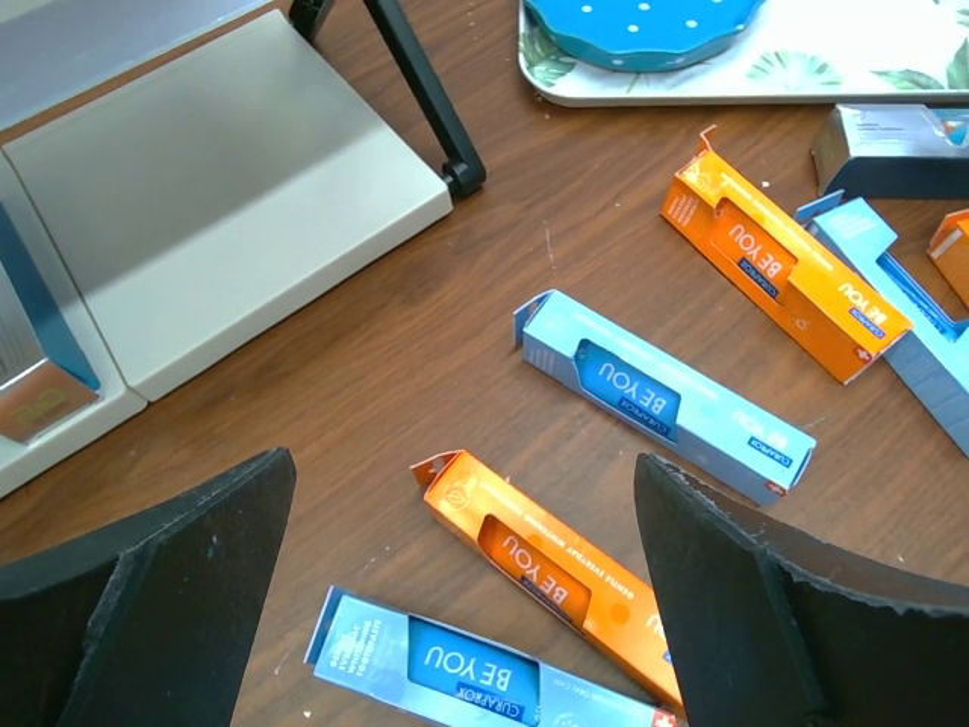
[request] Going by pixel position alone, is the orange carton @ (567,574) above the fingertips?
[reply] No.
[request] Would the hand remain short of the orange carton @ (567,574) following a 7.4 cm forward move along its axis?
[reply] No
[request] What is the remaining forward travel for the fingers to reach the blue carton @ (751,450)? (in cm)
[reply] That'd be 8 cm.
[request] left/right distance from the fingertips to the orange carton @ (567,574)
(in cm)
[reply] 4 cm right, more or less.
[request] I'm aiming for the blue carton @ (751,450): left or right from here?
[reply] For the blue carton @ (751,450), it's right.
